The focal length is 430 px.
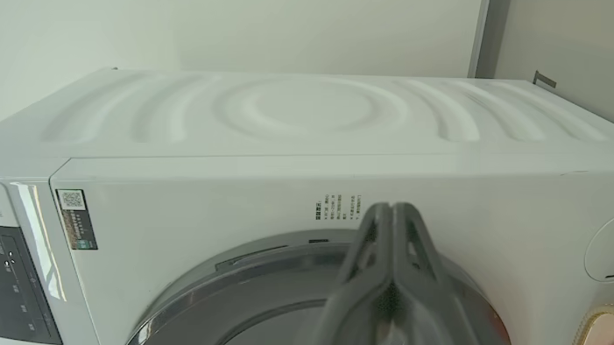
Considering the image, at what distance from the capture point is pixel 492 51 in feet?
2.448

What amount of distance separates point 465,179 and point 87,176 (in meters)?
0.265

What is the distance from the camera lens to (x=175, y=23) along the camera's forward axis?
0.686 m

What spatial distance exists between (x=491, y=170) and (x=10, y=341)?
42.6 cm

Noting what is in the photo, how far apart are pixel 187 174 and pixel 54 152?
0.110 metres

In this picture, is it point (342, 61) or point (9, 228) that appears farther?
point (342, 61)

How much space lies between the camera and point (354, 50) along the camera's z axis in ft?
2.380

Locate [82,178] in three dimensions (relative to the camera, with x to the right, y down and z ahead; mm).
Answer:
(-148, 4, 311)

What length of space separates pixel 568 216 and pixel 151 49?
0.626 meters

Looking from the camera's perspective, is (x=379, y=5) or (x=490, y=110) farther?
(x=379, y=5)

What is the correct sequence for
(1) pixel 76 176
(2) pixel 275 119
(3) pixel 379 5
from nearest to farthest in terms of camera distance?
(1) pixel 76 176, (2) pixel 275 119, (3) pixel 379 5

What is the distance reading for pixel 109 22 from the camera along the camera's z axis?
2.211ft

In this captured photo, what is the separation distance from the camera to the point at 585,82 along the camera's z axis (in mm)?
497

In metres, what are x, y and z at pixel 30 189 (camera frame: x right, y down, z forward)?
(-0.185, 0.012, 0.317)

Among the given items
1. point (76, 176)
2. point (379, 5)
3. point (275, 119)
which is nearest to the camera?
point (76, 176)

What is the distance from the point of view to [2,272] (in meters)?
0.362

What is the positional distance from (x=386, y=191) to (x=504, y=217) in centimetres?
10.6

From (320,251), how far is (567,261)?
239 mm

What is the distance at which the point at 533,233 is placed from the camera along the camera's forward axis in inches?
13.51

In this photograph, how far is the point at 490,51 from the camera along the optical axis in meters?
0.753

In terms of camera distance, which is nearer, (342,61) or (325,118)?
(325,118)

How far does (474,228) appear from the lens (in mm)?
334

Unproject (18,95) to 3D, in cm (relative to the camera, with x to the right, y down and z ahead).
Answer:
(-42.5, -11.4, 70.2)
